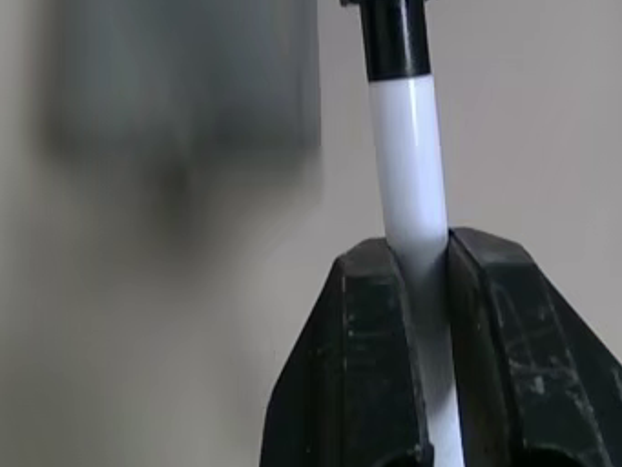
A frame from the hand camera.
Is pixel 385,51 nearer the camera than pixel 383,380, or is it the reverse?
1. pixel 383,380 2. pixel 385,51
1

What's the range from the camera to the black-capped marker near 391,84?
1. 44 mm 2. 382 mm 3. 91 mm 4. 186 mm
3

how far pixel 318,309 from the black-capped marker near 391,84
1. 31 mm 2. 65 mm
1

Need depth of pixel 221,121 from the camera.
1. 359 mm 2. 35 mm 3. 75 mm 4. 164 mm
4

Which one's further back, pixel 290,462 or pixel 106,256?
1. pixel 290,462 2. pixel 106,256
2

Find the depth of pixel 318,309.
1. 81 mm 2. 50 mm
1

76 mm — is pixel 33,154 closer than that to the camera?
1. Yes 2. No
2

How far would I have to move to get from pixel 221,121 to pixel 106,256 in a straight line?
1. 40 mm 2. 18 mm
1

